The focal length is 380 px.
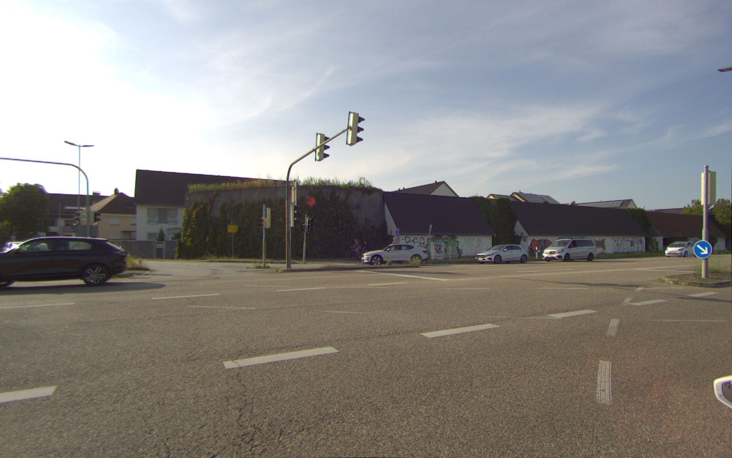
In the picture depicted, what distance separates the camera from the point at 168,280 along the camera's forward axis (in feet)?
42.2

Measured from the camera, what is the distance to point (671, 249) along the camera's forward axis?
135 ft

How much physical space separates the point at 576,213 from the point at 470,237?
22269 millimetres

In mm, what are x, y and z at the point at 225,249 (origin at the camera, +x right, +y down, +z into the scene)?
(-13166, 1552, 34426)

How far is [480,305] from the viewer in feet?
25.5

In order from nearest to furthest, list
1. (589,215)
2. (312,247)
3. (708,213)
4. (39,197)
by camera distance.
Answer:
(312,247) → (589,215) → (39,197) → (708,213)

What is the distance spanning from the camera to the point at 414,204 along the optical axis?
37.5m

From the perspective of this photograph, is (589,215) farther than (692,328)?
Yes

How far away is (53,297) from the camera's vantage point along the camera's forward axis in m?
8.52

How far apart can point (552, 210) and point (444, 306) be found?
47.5 meters

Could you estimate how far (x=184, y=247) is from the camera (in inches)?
1411

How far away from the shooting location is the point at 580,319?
6728 millimetres

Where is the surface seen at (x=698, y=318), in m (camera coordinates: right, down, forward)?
(6.02, 1.51, 6.85)

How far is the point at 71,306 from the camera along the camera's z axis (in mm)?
7446

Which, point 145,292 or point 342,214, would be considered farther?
point 342,214

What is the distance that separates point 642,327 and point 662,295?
13.9ft

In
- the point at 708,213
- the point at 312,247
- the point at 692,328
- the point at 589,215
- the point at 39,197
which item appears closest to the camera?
the point at 692,328

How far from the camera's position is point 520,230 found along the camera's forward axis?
4419 centimetres

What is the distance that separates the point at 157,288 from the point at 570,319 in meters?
10.2

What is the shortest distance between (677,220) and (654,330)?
77860 mm

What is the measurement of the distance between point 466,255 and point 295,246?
14.4m

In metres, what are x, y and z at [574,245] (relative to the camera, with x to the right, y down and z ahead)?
(16.97, 1.07, 31.00)

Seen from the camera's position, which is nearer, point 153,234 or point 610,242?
point 153,234
